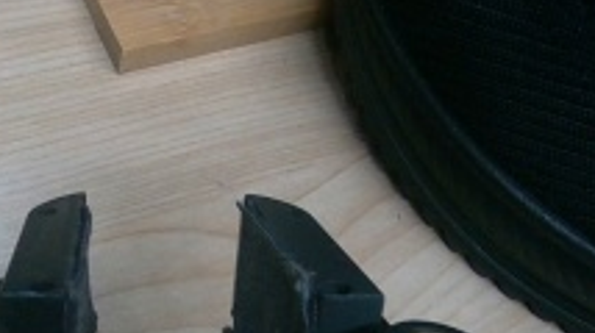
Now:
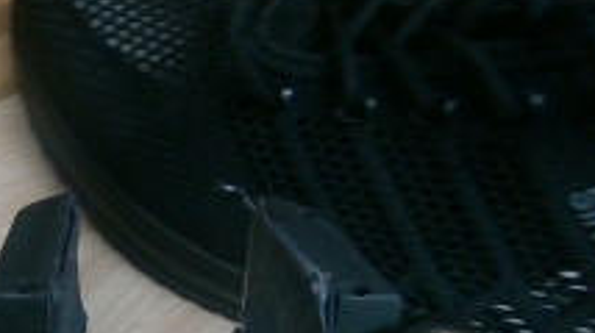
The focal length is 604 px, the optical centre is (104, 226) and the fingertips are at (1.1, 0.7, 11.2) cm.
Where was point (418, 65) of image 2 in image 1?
out of view
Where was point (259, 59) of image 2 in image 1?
out of view
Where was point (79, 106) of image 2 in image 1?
[446, 35]
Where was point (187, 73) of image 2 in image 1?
out of view
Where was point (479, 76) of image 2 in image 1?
out of view
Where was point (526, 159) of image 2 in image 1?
out of view
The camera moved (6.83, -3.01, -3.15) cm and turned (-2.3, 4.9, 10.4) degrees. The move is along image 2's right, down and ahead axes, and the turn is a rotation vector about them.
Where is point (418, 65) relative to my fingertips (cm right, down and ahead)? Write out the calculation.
In image 1: out of view, so can't triangulate
Depth by eye: about 15.6 cm
Right of the camera = (x - centre x) * depth / focal length = (418 - 104) * 15.6 / 604 = 8.1 cm
Down from the camera = (y - centre y) * depth / focal length = (65 - 226) * 15.6 / 604 = -4.2 cm
Offset = (right, down, depth) - fingertips = (8.1, -4.2, 15.6) - (1.1, 0.7, 11.2) = (7.0, -4.9, 4.4) cm
Between the fingers? no
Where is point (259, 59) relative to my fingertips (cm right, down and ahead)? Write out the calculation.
In image 1: out of view, so can't triangulate
Depth by eye: about 15.7 cm
Right of the camera = (x - centre x) * depth / focal length = (259 - 104) * 15.7 / 604 = 4.0 cm
Down from the camera = (y - centre y) * depth / focal length = (59 - 226) * 15.7 / 604 = -4.3 cm
Offset = (right, down, depth) - fingertips = (4.0, -4.3, 15.7) - (1.1, 0.7, 11.2) = (2.9, -5.0, 4.5) cm
Between the fingers? no
